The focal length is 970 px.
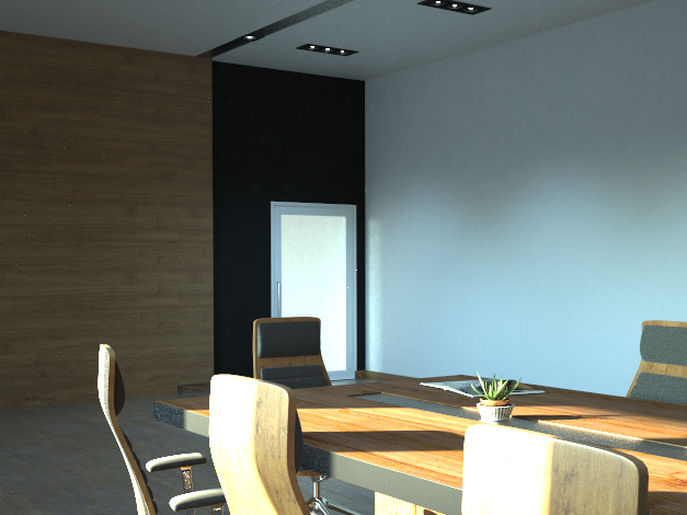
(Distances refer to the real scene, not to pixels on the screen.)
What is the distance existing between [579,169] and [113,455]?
4.97 metres

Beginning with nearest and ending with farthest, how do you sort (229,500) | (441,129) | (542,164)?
(229,500)
(542,164)
(441,129)

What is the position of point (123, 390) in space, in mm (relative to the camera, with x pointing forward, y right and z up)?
(3109, -701, -425)

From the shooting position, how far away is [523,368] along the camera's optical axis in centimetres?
978

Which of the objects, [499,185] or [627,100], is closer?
[627,100]

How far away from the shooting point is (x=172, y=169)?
10.7m

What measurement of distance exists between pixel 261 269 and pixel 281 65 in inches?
92.8

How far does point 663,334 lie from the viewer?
466cm

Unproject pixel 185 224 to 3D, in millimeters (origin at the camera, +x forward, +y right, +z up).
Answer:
(10747, -1728, 363)

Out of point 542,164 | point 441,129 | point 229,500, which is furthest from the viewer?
point 441,129

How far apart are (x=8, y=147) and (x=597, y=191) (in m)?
5.73

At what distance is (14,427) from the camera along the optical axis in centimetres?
850

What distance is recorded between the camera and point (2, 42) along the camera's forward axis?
972cm

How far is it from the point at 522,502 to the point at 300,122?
10373 mm

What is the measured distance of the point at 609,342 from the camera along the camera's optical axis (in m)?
8.84

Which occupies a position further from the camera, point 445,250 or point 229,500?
point 445,250

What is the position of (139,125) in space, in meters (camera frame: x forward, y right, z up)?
(10.48, -2.16, 1.40)

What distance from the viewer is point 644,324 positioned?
189 inches

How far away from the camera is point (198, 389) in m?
10.9

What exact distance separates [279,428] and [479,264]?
8.36m

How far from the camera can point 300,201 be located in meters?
11.7

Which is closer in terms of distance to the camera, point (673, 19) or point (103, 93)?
point (673, 19)

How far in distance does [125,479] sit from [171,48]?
18.1 ft
